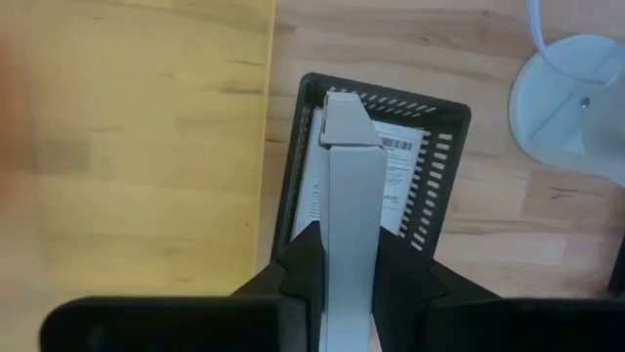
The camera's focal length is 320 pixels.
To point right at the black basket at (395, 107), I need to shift 4.7 centimetres to the right and 2.4 centimetres up.
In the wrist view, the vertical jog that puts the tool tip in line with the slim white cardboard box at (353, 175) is 2.9 centimetres up.
